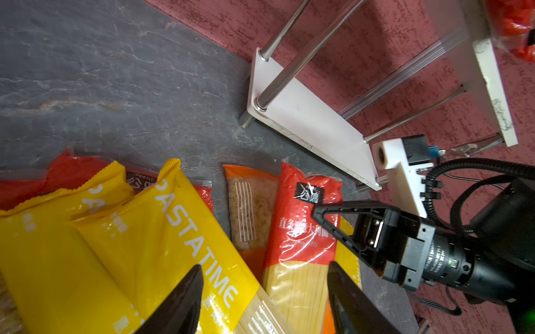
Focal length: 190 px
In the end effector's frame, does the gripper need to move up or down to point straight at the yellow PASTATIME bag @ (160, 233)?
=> down
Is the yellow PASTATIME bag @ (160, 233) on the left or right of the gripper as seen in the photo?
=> left
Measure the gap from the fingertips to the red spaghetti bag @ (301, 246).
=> 0.142 m
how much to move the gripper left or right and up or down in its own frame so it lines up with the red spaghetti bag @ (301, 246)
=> right: 0.045 m and down: 0.092 m
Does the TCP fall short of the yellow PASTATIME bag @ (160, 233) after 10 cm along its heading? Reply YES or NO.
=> NO
